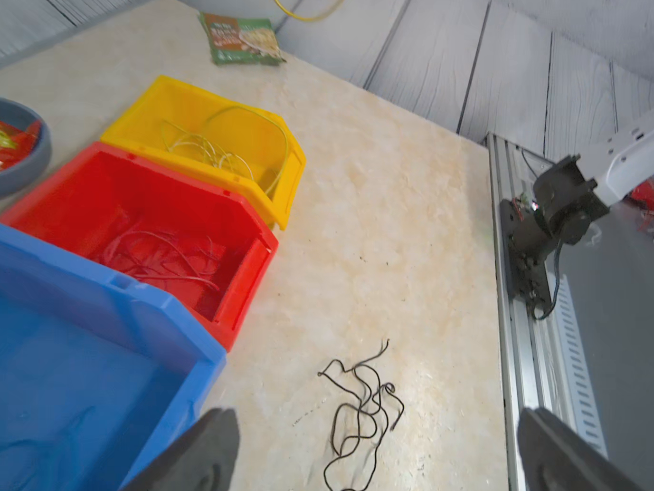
Question: tool tip to the yellow bin at 229,144, distance please
I need it in inches.
Answer: Approximately 16 in.

Question: How much left-right adjustment before the fingers are lined up with the blue bin at 61,366 (inches)?
Answer: Should be 10 in to the left.

Question: How much more must the gripper move forward for its fingers to be level with the blue bin at 61,366 (inches)?
Answer: Approx. 5 in.

